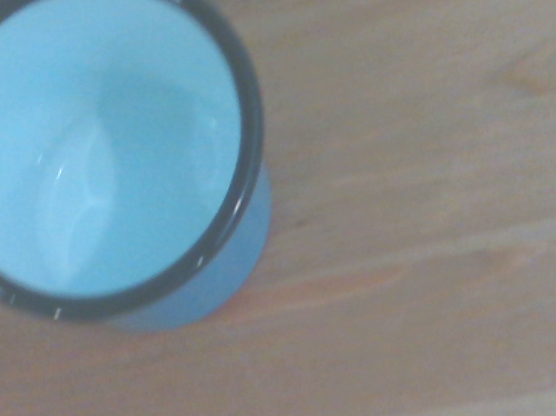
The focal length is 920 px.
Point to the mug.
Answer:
(94, 143)

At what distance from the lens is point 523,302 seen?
294 millimetres

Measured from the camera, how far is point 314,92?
316mm

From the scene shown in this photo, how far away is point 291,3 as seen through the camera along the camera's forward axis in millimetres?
323

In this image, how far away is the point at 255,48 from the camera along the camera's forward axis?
1.049ft

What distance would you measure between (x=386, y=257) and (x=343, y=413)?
0.052 metres

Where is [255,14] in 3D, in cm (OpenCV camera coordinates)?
(-0.8, -6.7, 32.2)

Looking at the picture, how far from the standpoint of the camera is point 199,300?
276 mm

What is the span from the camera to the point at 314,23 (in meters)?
0.321

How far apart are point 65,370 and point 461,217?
0.453ft

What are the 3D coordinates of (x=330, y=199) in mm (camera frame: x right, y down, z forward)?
(17, -3, 308)

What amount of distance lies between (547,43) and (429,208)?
69mm

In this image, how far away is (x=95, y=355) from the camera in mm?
299

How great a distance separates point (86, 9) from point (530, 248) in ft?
0.510

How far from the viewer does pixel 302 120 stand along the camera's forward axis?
0.314m
